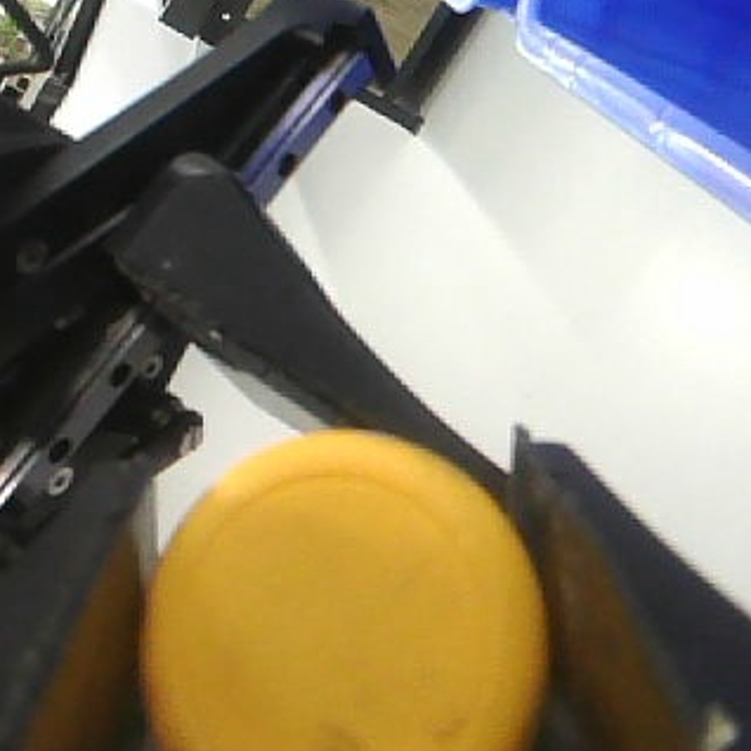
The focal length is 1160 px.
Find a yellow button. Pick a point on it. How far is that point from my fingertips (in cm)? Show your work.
Where the fingertips would meet: at (341, 540), depth ~ 11.7 cm
Yellow button: at (343, 660), depth ~ 9.5 cm
Ahead = object depth - fingertip depth = 9.5 - 11.7 = -2.2 cm
Right of the fingertips ~ 0.0 cm
Down from the fingertips ~ 0.4 cm
Straight-line distance = sqrt(ahead**2 + right**2 + down**2) = sqrt((-2.2)**2 + 0.0**2 + 0.4**2) = 2.2 cm
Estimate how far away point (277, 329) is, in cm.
16.3
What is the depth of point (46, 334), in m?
0.182
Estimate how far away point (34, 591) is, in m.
0.087
